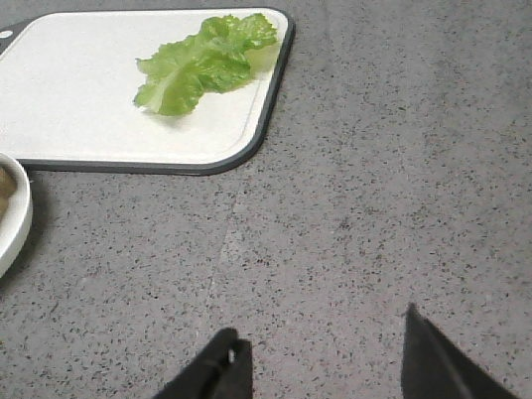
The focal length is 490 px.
How would you describe where the lettuce located at (x=193, y=66) is, relative to the fingers, on all three gripper axes, in cm? Number only. Use signs: + is right and down and forward.
(-12, -5, 37)
Is the plate located at (x=16, y=218) positioned to the left or right of the gripper in this frame?
left
Going 20 centimetres along the direction the fingers point: short of the plate located at (x=16, y=218) still? Answer yes or no.
yes
